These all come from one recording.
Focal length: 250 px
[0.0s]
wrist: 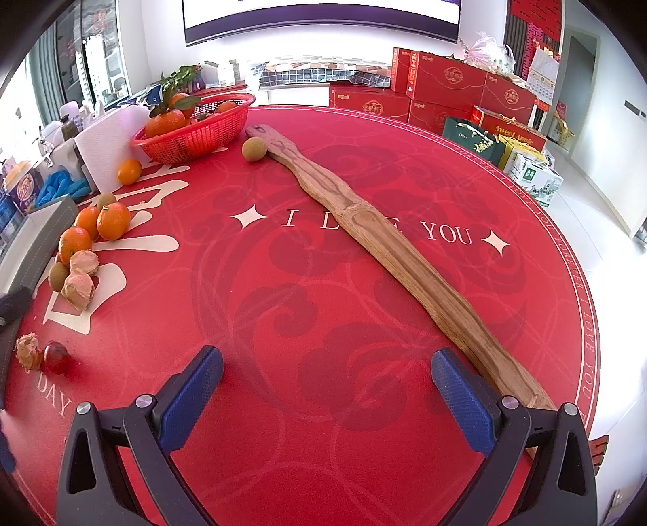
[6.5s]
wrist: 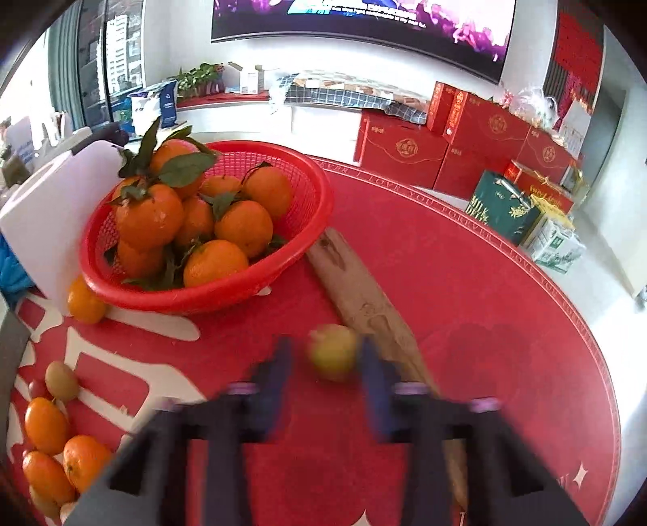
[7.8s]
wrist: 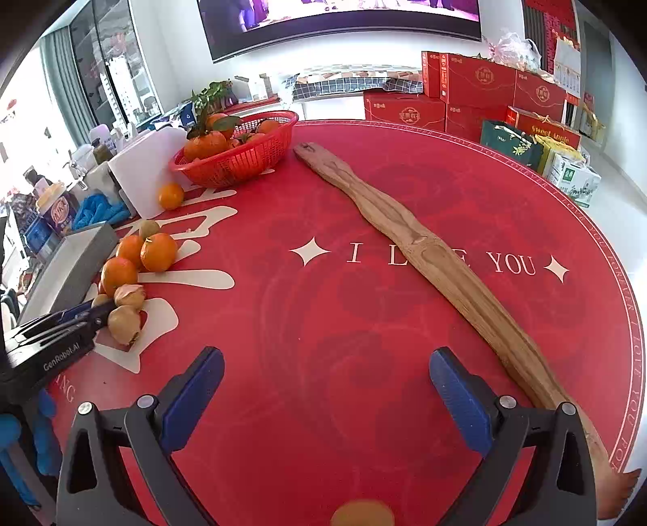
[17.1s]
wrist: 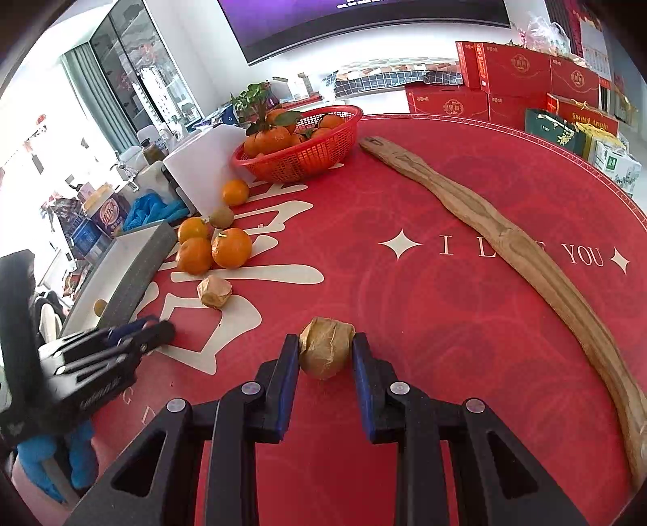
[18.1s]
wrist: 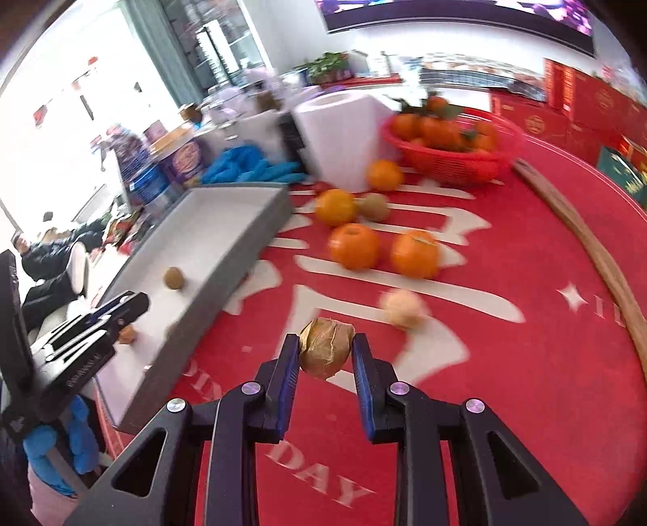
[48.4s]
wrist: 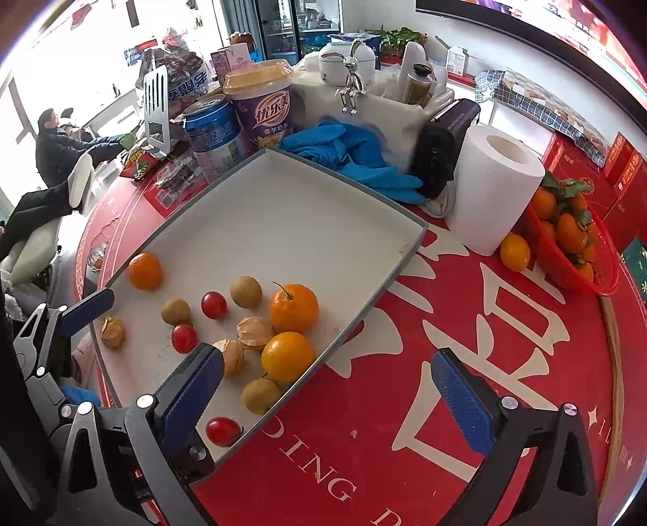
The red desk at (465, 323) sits 7 inches from the camera.
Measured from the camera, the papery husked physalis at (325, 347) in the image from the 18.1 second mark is 4 inches away.
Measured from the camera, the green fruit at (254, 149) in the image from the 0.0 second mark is 8 inches away.
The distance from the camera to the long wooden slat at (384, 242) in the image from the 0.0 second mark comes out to 6 inches.
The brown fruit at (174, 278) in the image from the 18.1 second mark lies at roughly 9 inches from the camera.
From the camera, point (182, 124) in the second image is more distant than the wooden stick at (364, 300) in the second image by 40 inches.
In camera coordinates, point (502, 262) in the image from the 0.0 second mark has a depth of 6 inches.
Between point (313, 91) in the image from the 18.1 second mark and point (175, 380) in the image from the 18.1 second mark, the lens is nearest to point (175, 380) in the image from the 18.1 second mark.
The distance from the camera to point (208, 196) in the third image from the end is 11 inches.
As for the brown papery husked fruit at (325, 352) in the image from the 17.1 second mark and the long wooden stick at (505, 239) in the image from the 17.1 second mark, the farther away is the long wooden stick.
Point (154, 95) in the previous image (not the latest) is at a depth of 63 inches.
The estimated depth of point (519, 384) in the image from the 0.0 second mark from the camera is 4 inches.
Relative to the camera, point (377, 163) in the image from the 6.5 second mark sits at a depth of 44 inches.
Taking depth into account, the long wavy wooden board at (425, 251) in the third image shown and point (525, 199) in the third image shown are 6 inches apart.
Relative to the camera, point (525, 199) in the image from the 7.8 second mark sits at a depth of 7 inches.
